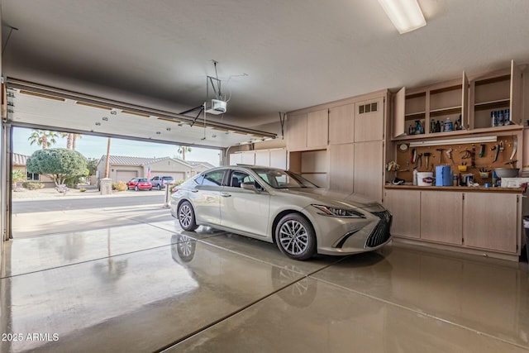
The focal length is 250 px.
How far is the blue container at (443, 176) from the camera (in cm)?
407.0
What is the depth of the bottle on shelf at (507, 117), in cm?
379.1
